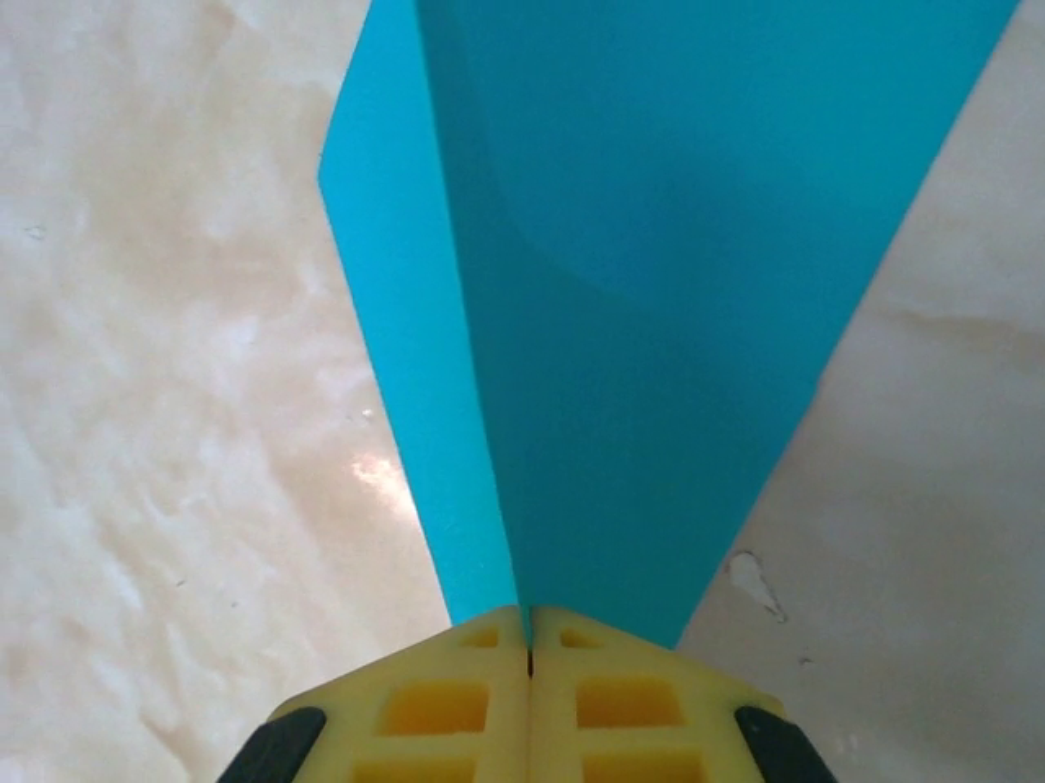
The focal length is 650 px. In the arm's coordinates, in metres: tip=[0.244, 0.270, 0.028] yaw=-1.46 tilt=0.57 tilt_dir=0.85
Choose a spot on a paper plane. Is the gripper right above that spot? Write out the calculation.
Paper plane: at (652, 296)
Where the gripper would land: (559, 609)
Offset right in the image ≈ 0.016 m
Offset up in the image ≈ 0.051 m
Image right, in the arm's axes = (cos(yaw), sin(yaw)) = (cos(-1.46), sin(-1.46)) = (0.111, -0.994)
Image up, in the arm's axes = (-sin(yaw), cos(yaw)) = (0.994, 0.111)
Move = offset right × image right + offset up × image up = 0.016 × (0.111, -0.994) + 0.051 × (0.994, 0.111) = (0.052, -0.010) m
Goal = tip + move = (0.244, 0.270) + (0.052, -0.010) = (0.296, 0.260) m
Length of the move = √(0.052² + (-0.010)²) = 0.053 m
Lined up (within 0.02 m)? 0.053 ≥ 0.02, so no
